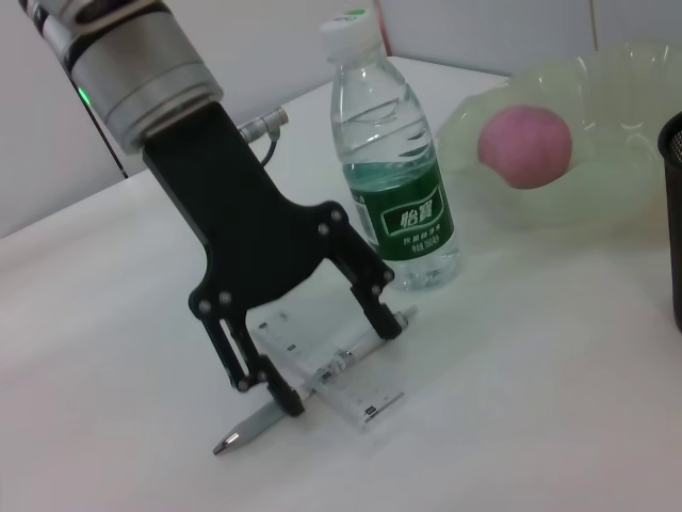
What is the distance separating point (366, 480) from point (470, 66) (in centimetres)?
58.3

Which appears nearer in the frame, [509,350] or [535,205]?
[509,350]

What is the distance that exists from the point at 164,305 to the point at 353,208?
179 millimetres

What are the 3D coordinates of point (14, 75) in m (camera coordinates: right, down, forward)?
(-0.384, -0.209, 0.748)

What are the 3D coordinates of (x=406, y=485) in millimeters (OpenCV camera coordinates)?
(28, 109, 310)

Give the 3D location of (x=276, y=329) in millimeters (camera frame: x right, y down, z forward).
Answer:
(-50, 50, 450)

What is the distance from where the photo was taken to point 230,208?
31.1 cm

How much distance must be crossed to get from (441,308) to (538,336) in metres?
0.068

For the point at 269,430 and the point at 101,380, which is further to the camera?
the point at 101,380

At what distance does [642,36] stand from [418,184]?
0.280 m

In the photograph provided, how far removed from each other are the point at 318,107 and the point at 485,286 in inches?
19.05

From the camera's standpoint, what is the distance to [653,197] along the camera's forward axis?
40.9 cm

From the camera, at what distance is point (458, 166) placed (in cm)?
46.0

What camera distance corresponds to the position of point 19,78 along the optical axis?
0.752 meters

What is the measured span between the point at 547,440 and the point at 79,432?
11.53 inches

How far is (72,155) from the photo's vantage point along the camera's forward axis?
0.807 m

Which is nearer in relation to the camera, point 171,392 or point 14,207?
point 171,392

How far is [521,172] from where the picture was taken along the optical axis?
0.463 meters

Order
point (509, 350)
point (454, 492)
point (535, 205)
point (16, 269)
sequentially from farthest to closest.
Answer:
point (16, 269) → point (535, 205) → point (509, 350) → point (454, 492)

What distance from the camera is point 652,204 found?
1.415 feet

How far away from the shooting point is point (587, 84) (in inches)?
20.92

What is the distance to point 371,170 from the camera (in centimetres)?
38.9

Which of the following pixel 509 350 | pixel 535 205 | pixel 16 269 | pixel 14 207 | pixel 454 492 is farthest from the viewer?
pixel 14 207
